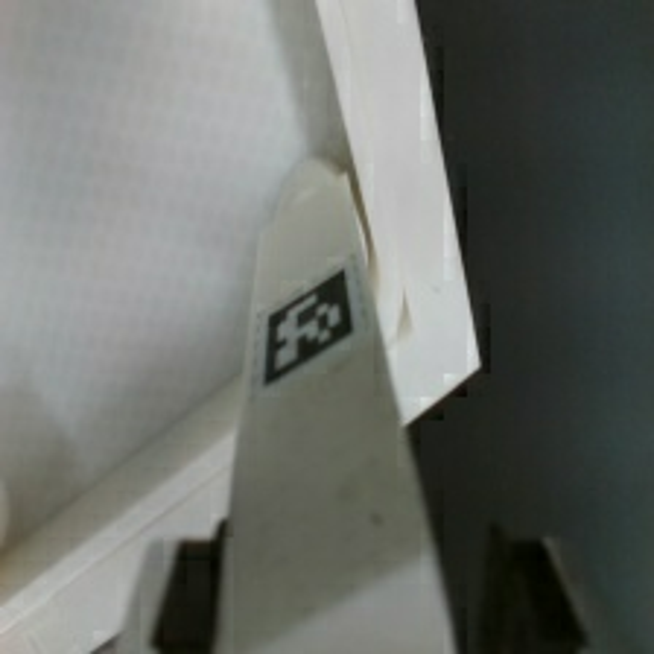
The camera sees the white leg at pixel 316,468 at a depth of 0.08 m.
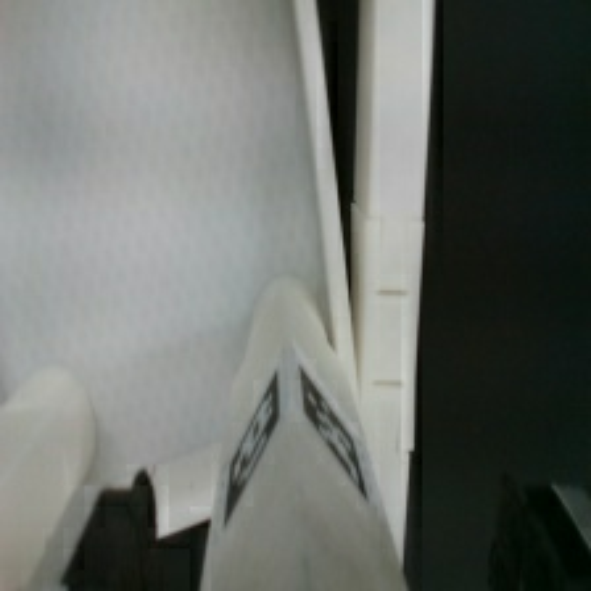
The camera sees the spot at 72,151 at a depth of 0.17 m.
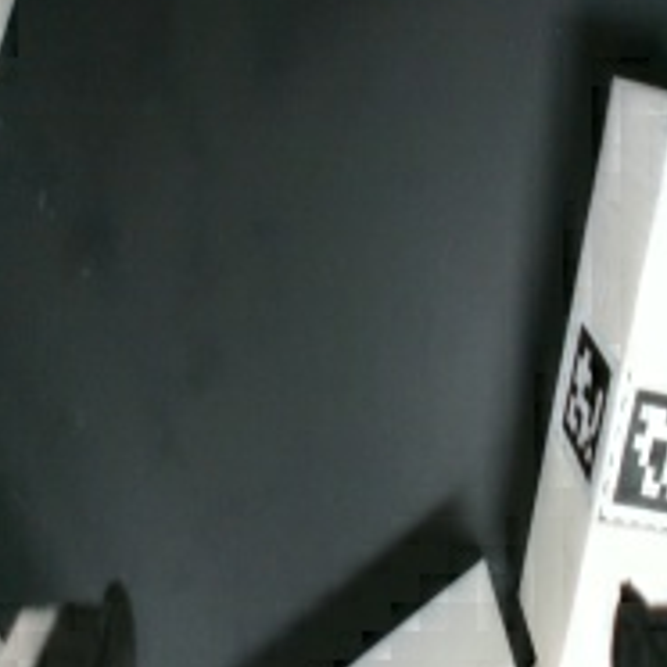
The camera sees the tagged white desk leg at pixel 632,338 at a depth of 0.15 m.
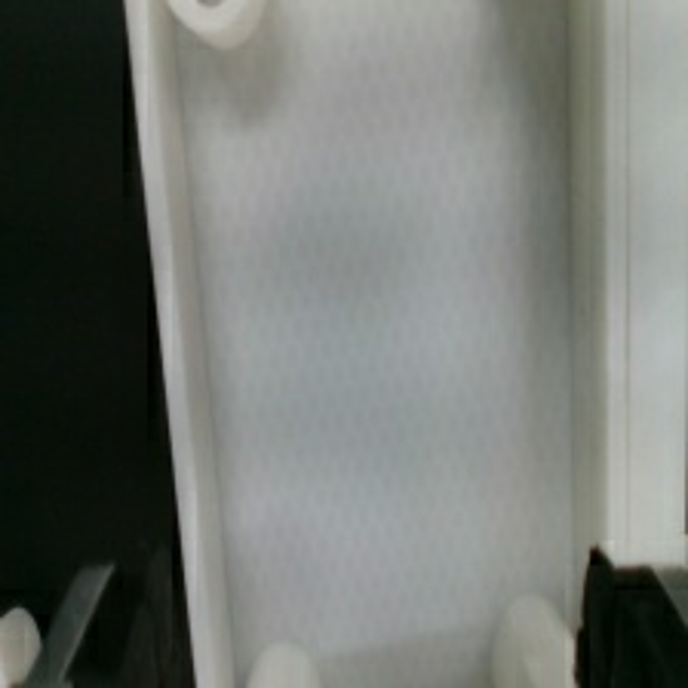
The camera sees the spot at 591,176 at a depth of 0.16 m.
